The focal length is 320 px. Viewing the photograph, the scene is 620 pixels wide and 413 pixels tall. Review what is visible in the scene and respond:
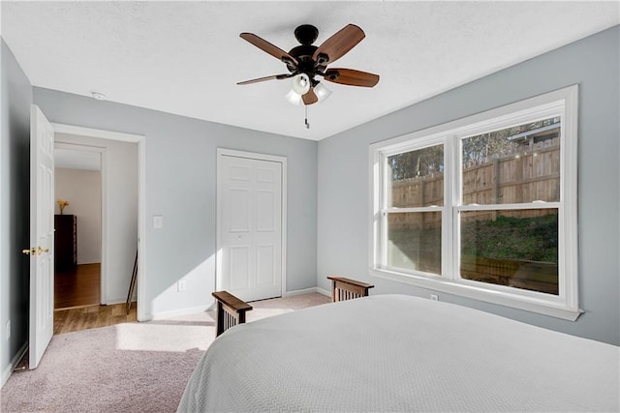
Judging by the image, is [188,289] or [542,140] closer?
[542,140]

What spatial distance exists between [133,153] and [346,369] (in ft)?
14.4

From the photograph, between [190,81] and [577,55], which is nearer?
[577,55]

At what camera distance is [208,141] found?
13.2ft

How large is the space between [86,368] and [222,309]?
4.03ft

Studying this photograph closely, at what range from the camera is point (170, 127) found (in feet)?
12.3

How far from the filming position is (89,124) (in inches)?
129

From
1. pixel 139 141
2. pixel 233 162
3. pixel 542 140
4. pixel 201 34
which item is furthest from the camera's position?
pixel 233 162

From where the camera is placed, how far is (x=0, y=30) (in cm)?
208

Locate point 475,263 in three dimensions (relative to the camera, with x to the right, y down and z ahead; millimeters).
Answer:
(1534, 531, 2949)

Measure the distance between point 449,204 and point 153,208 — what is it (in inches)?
125

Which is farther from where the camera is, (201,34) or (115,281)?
(115,281)

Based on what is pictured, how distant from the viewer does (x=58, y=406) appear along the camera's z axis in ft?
6.50

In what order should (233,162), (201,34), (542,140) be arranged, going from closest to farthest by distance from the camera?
(201,34), (542,140), (233,162)

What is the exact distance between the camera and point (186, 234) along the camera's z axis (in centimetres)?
384

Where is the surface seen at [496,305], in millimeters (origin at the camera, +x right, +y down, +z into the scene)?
(1549, 821, 2639)

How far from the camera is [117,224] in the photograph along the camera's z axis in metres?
4.32

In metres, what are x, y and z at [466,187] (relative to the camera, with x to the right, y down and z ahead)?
(1.50, -0.19, 3.05)

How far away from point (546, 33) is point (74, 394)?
3940mm

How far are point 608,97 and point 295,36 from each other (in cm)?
205

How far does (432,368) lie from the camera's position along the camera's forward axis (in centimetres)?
111

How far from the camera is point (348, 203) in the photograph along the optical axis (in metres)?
4.34

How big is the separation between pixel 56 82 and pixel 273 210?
2.73 metres
